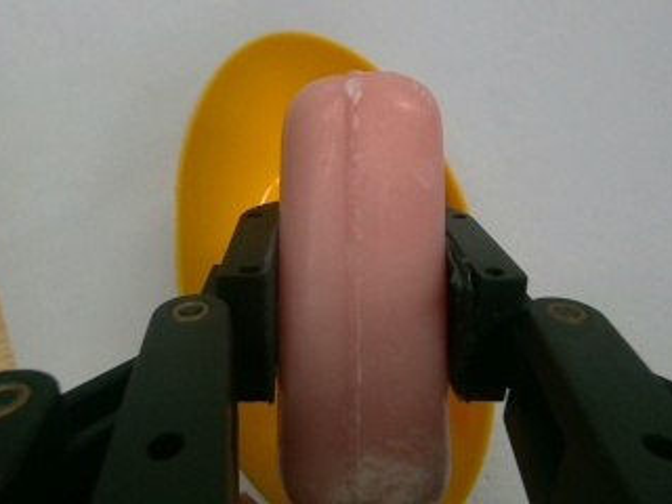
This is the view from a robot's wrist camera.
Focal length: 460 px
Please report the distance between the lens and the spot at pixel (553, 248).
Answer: Estimated at 17.0 centimetres.
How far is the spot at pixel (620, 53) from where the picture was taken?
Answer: Depth: 18.8 centimetres.
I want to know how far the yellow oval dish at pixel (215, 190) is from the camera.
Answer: 12.2 centimetres.
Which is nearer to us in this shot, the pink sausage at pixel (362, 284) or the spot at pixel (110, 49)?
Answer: Going with the pink sausage at pixel (362, 284).
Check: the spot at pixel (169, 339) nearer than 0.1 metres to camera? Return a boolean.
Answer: True
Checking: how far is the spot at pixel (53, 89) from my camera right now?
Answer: I'd estimate 17.2 centimetres.
